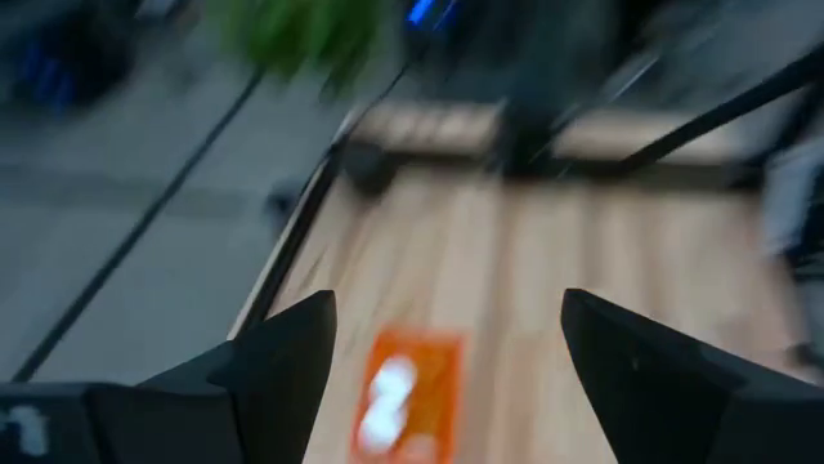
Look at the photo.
1. In the gripper's own coordinates, how far up or down is the orange basket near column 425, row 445 from its approach axis? Reply in plain English.
Roughly 33.6cm down.
2. How far forward until the jaws are level with the orange basket? Reply in plain English.
That'd be 27.2cm.
